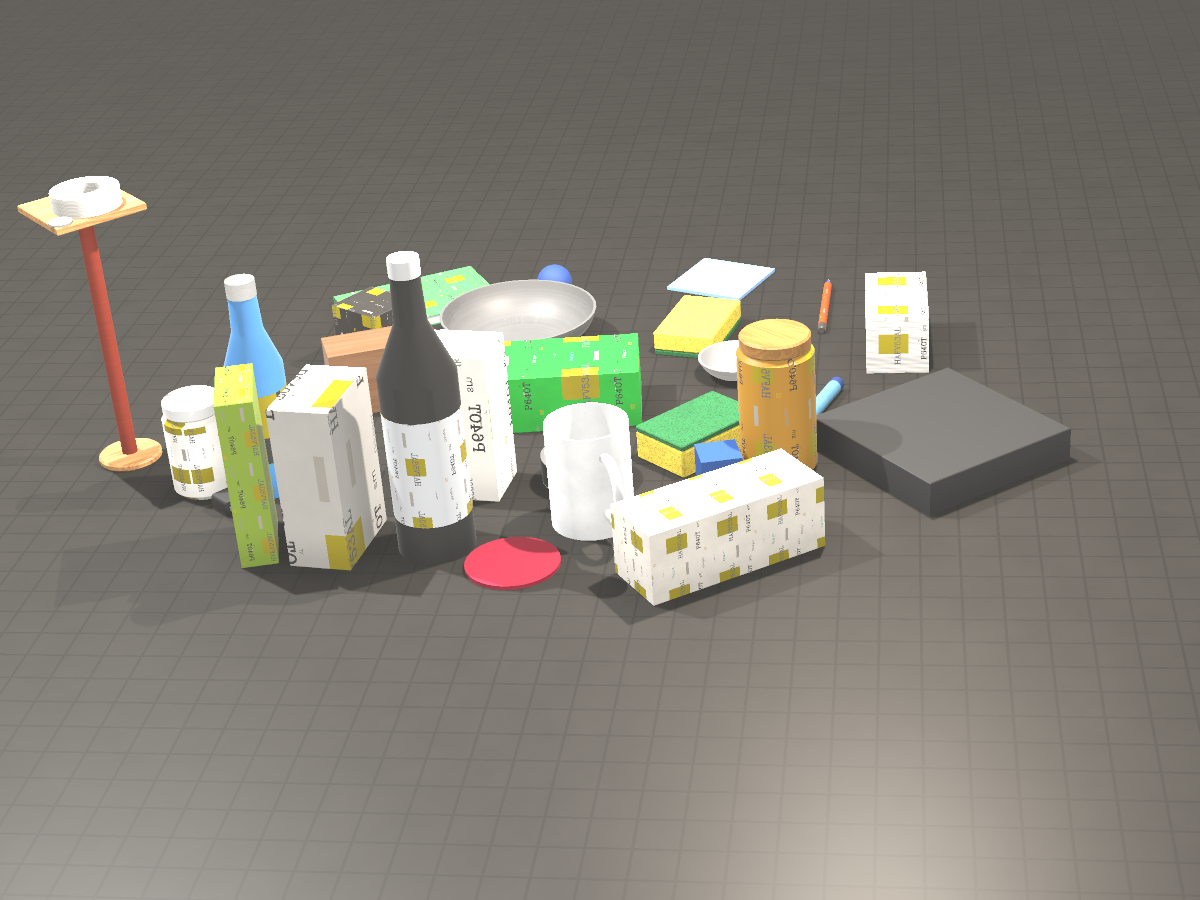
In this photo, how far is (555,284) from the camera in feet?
8.093

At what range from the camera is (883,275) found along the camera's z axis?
2355 mm

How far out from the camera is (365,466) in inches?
79.01

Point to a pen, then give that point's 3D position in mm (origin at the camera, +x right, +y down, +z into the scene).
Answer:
(824, 307), at (263, -167, 2433)

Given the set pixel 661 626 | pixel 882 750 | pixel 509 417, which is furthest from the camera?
pixel 509 417

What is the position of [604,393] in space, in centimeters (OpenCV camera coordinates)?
(0.5, -6.0, 219.8)

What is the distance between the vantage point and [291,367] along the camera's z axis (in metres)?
2.412

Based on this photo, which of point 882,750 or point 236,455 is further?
point 236,455

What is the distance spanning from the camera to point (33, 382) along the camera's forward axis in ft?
7.960

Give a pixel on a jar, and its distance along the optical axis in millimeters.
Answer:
[193,442], 2100 millimeters

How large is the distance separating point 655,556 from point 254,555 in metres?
0.405

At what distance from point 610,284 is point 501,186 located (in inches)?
15.94

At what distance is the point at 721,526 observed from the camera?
6.213 ft

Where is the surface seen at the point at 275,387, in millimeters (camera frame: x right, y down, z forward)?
(-325, -63, 2081)

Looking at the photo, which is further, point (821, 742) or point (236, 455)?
point (236, 455)

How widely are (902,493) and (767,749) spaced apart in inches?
16.89

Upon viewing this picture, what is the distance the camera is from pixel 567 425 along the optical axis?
2.031 meters

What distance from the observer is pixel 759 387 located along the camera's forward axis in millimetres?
2033

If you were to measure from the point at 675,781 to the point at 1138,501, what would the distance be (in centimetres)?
61.0
